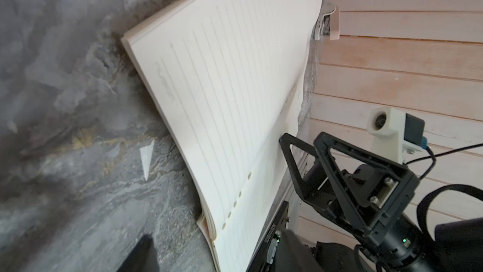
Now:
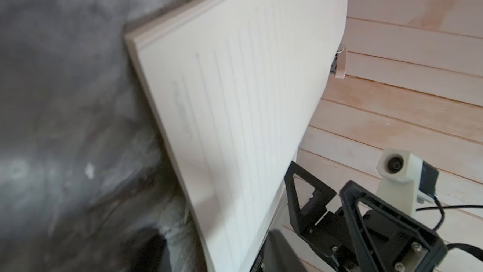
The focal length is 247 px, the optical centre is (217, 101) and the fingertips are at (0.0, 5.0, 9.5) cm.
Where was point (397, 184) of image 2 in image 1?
[384, 138]
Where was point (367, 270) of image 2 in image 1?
[346, 207]
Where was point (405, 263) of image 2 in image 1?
[379, 196]
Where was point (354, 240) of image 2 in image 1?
[332, 183]
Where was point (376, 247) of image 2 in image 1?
[351, 186]
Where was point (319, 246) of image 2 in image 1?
[318, 203]
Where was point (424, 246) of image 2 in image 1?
[395, 179]
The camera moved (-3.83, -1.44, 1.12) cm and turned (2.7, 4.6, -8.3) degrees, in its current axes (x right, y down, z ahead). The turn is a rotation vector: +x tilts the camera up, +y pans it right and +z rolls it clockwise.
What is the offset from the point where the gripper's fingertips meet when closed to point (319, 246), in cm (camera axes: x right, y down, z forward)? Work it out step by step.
Same point in image 1: (318, 203)
Lens distortion: small
Without the rotation = (318, 203) rotated by (-2.7, -4.6, 8.3) degrees = (281, 226)
Parallax in x = 281 - 319 = -38 px
Pixels from centre = 281 - 217 = 64 px
Depth = (focal length * move right - pixels from centre * move ahead) / parallax = (247 * (-3.83) - 64 * 1.12) / (-38) = (-946.01 - 71.68) / (-38) = -1017.69 / (-38) = 26.8 cm
Right of the camera ≈ 11.1 cm
Down from the camera ≈ 14.7 cm
From the fingertips = (right, down, depth) - fingertips = (11.1, 14.7, 26.8) - (0.0, 5.0, 9.5) = (11.1, 9.7, 17.3) cm
Between the fingers? no
